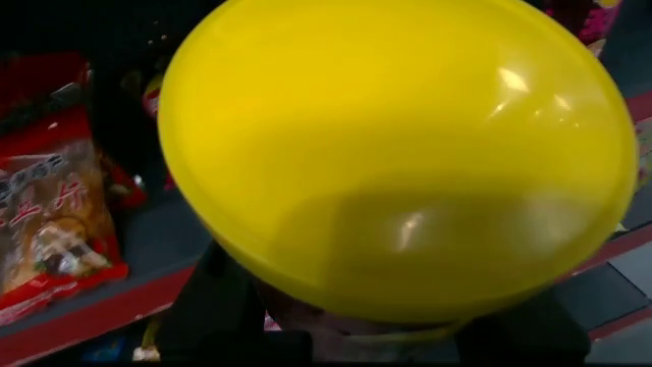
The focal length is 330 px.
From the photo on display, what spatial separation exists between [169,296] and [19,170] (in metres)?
0.281

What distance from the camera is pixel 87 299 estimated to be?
0.399 metres

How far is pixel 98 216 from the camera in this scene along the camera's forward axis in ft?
1.415

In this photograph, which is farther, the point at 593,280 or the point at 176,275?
the point at 593,280

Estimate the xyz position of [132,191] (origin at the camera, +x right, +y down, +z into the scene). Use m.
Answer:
(-0.314, 0.000, 0.525)

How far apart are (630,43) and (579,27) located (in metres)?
0.252

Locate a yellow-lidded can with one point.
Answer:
[396,153]

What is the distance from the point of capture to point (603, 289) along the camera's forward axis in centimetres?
105.4

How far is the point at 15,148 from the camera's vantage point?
0.450m

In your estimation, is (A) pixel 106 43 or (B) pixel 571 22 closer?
(B) pixel 571 22

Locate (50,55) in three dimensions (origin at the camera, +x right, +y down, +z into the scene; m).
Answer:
(-0.415, -0.202, 0.485)

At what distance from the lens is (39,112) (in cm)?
48.4

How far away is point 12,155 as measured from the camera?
0.446 m

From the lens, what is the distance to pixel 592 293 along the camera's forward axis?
3.443 ft

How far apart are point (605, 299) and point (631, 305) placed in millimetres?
74

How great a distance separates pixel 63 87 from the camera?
49.5 centimetres

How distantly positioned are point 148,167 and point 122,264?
0.207 metres

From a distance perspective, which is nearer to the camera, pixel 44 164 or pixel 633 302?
pixel 44 164
